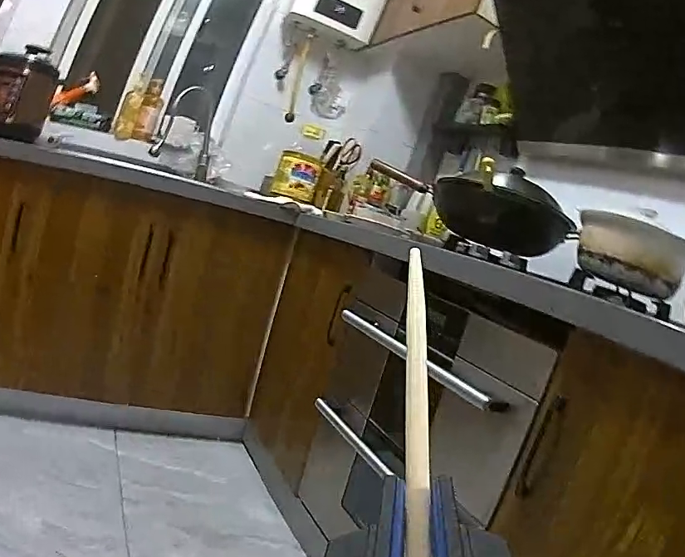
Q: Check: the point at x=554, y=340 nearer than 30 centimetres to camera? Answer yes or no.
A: No.
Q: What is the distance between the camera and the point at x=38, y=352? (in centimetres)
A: 131.0
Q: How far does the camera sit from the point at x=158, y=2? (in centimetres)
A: 183.7
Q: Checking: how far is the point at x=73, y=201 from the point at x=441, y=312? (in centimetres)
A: 104.9
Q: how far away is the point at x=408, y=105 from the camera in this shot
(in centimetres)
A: 198.9
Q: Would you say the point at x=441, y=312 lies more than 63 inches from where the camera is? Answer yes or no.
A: No.
